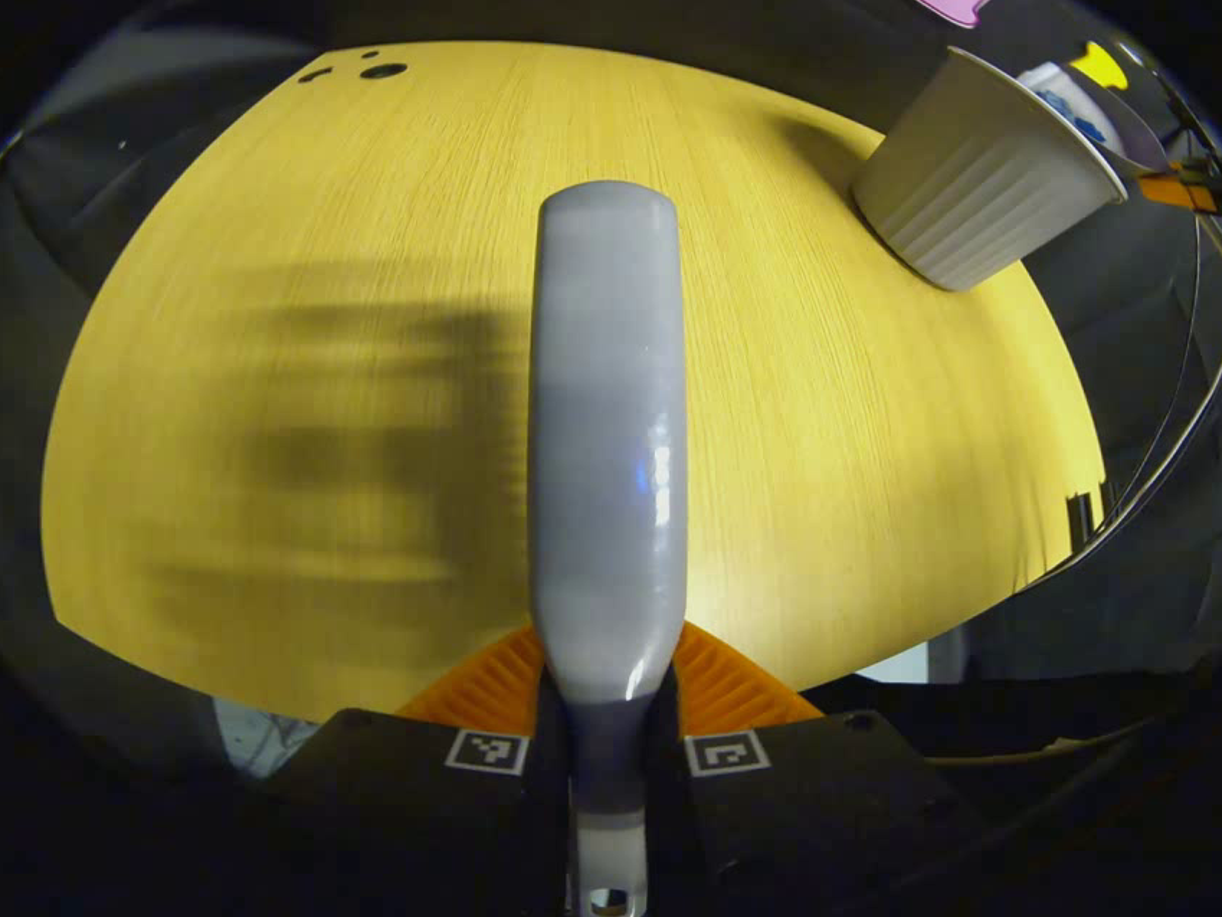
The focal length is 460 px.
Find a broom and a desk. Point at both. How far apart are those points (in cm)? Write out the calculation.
Broom: at (608, 431), depth: about 10.2 cm
Desk: at (844, 459), depth: about 24.8 cm
Offset in the image plane: about 14.2 cm
Depth offset = 24.8 - 10.2 = 14.6 cm
Straight-line distance = sqrt(offset in the image plane^2 + depth offset^2) = sqrt(14.2^2 + 14.6^2) = 20.4 cm
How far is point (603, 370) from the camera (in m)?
0.105
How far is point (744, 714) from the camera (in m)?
0.076
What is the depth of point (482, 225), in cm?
24.4
